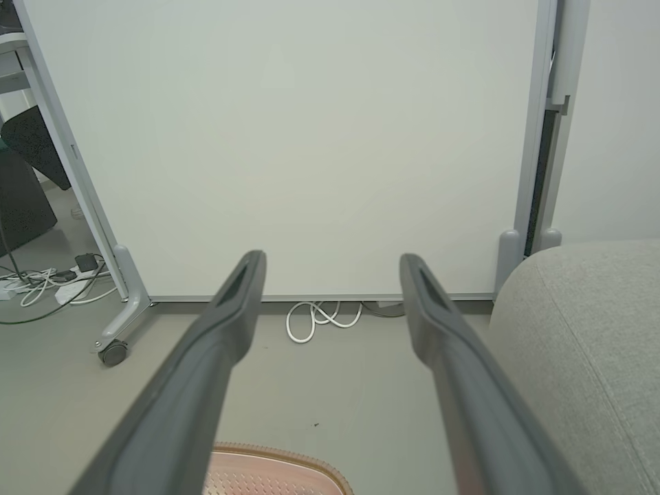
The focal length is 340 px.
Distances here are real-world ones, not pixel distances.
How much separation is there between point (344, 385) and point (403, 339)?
187 mm

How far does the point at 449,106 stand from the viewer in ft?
2.008

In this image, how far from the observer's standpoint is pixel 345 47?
59.3 cm

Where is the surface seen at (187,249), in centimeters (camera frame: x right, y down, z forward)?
(-36.5, 0.5, 86.6)

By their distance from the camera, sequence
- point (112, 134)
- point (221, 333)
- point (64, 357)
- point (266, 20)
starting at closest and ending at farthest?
point (221, 333) → point (266, 20) → point (112, 134) → point (64, 357)

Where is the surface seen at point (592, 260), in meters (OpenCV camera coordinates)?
(0.311, 0.016, 0.388)

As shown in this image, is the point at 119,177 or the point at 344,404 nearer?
the point at 344,404

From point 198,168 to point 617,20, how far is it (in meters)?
0.814

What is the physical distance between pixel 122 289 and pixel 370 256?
83.6cm

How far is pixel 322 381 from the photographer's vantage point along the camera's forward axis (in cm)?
72.3

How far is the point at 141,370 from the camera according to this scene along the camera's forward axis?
81.1cm

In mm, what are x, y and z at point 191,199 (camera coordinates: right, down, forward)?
(-325, -113, 792)

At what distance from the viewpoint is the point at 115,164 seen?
78.1 cm

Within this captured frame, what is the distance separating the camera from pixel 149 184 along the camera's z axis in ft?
2.601

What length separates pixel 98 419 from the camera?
704 mm

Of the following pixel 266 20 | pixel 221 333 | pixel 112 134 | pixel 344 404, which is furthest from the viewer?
pixel 112 134

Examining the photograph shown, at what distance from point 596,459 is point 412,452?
15.36 inches

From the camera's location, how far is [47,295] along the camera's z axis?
1203 millimetres

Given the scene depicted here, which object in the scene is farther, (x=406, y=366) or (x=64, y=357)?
(x=64, y=357)

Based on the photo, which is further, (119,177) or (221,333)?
(119,177)

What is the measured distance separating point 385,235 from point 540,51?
436 millimetres

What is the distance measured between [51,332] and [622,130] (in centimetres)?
150.5

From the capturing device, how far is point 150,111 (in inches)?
27.81
